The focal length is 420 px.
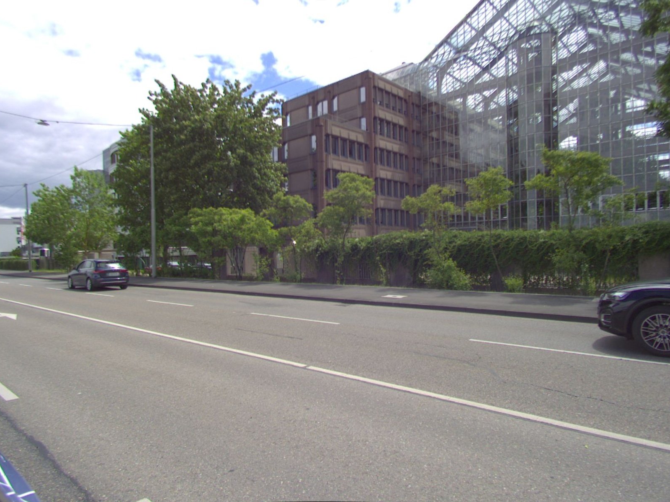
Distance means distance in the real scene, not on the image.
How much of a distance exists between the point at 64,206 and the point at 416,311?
4061cm

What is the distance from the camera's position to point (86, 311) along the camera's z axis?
39.5 ft

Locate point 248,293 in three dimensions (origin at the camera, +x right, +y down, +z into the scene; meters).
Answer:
(-3.45, 1.63, 16.60)

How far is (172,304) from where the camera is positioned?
45.4ft

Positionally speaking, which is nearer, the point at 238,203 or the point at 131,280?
the point at 131,280

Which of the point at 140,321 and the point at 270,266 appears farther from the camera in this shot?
the point at 270,266

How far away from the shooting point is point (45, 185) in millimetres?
39045

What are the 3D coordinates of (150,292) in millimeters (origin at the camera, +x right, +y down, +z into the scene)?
(-8711, 1890, 19504)

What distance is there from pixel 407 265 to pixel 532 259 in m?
5.28

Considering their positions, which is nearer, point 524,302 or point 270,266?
point 524,302

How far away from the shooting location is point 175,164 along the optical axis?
2833 cm

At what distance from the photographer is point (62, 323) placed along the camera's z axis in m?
9.82

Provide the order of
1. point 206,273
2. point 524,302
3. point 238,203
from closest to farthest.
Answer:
point 524,302 → point 206,273 → point 238,203

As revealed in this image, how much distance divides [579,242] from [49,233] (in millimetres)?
44153

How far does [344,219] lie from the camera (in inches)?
761

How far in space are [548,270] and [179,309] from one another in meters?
12.6

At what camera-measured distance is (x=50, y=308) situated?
13090 millimetres

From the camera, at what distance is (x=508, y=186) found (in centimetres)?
1440

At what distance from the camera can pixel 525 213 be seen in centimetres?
4069

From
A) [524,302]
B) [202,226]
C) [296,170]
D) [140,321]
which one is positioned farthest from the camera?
[296,170]

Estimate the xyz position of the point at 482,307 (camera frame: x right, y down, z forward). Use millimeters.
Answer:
(3770, 1414, 10786)

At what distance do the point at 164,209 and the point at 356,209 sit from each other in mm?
22102

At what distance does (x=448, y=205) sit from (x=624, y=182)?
5433mm
